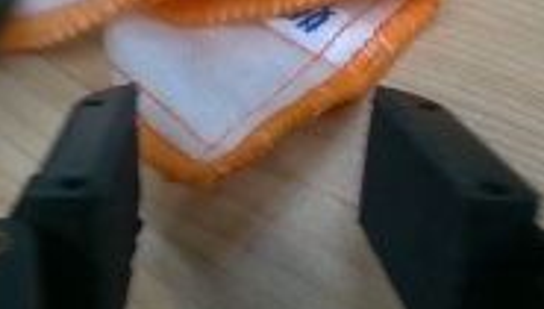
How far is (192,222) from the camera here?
0.12m

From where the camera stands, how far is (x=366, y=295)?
0.12m

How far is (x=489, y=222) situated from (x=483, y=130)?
0.06 meters

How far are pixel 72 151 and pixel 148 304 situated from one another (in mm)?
47

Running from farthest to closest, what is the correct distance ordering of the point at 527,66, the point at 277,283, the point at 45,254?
1. the point at 527,66
2. the point at 277,283
3. the point at 45,254

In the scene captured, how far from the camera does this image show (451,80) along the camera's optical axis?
0.14 meters

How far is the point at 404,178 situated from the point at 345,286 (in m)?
0.04

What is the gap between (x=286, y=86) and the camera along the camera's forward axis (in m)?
0.13

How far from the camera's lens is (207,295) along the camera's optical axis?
0.12 meters

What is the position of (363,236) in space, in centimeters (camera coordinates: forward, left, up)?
(12.0, -1.6, -1.5)

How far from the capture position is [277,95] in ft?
0.42

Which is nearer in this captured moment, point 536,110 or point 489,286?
point 489,286

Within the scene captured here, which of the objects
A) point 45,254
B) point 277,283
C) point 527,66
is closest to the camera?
point 45,254

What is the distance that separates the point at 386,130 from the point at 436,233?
0.057ft

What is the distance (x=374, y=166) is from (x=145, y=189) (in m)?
0.05

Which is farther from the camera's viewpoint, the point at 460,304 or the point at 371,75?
the point at 371,75

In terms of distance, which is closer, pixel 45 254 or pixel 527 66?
pixel 45 254

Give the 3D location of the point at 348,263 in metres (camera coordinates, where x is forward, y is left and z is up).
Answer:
(0.117, -0.013, -0.019)

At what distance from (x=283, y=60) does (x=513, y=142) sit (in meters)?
0.05

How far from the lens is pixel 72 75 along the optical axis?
136mm

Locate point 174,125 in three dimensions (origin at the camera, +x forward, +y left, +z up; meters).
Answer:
(0.122, 0.019, 0.006)

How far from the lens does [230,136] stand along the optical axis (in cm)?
12.2

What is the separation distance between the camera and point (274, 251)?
118 millimetres
